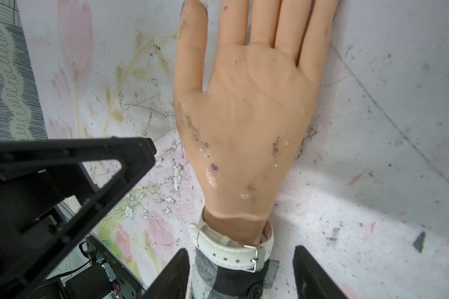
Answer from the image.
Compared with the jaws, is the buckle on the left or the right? right
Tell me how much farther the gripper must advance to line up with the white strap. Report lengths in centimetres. 1.0
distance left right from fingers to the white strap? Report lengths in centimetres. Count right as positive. -0.3
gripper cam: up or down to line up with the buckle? down
